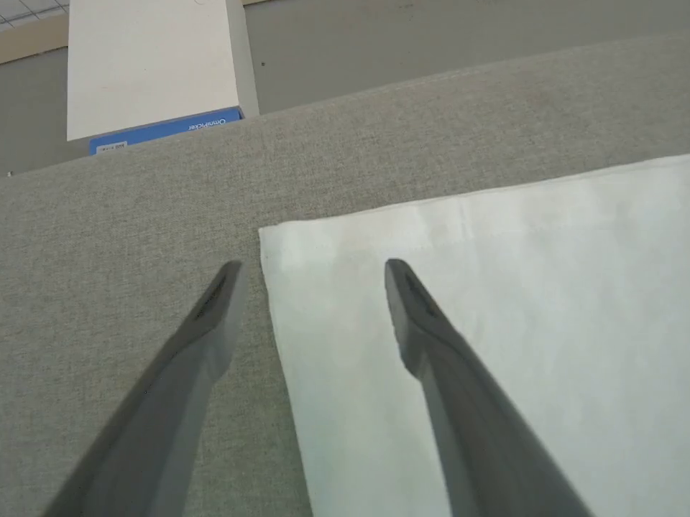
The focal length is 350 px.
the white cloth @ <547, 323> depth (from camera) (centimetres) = 15.6
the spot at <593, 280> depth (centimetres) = 16.0
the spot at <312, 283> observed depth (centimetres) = 15.9
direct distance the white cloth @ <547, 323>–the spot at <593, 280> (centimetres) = 2.8
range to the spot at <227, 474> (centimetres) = 14.3
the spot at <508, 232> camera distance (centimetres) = 16.4
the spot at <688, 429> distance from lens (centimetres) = 14.9
